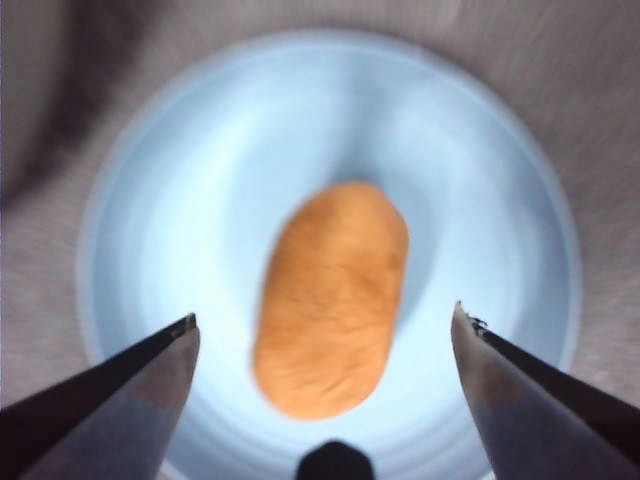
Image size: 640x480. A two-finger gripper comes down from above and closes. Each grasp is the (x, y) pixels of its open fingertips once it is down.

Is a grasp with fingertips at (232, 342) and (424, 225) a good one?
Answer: Yes

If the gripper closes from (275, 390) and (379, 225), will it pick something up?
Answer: No

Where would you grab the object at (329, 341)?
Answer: [[240, 274], [419, 308]]

